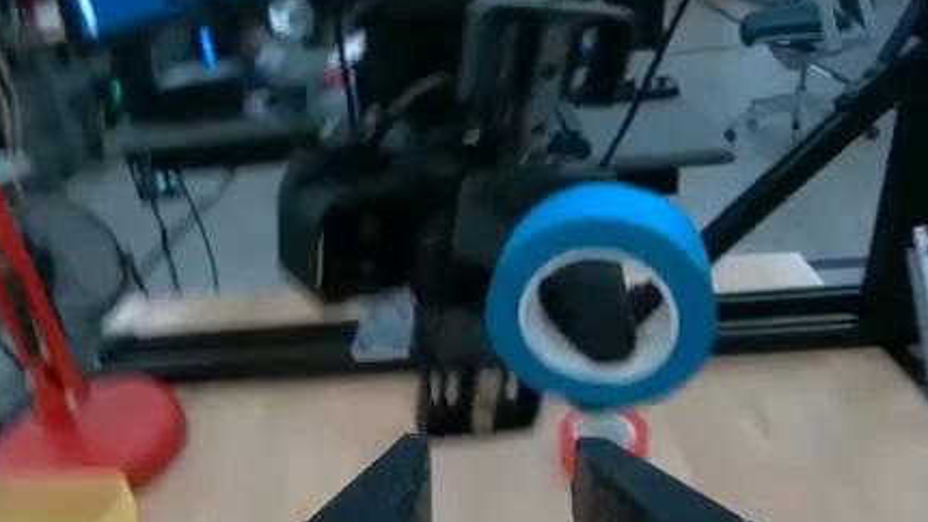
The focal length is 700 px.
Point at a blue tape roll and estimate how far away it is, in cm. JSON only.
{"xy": [607, 221], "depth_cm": 17.5}
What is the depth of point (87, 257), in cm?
244.4
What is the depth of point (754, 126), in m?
3.489
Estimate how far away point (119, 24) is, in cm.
83.6
